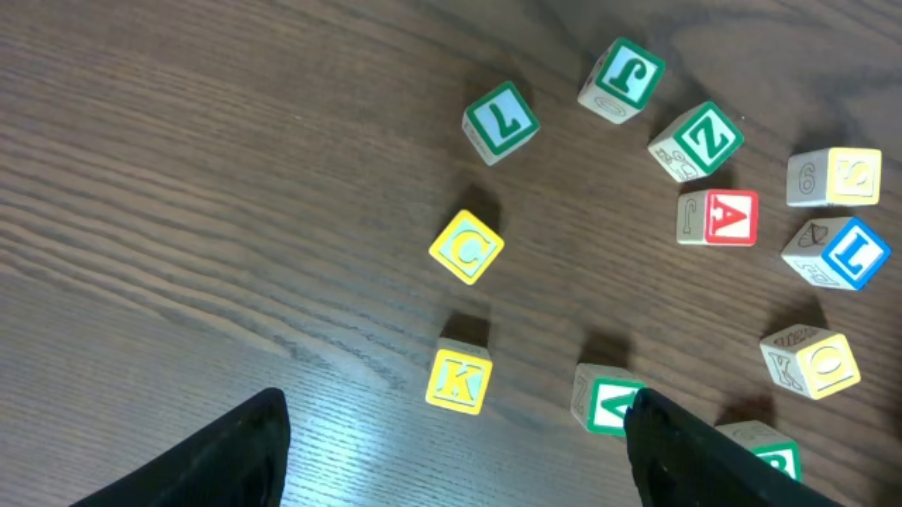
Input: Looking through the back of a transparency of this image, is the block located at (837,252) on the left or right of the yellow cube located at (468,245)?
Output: Left.
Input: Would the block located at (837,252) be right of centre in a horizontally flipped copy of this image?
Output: No.
